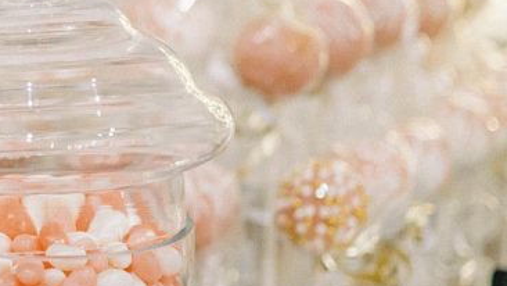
Prompt: Is the breadth of the gold glitter cake pop at (322, 204) smaller than 90mm?
Response: Yep.

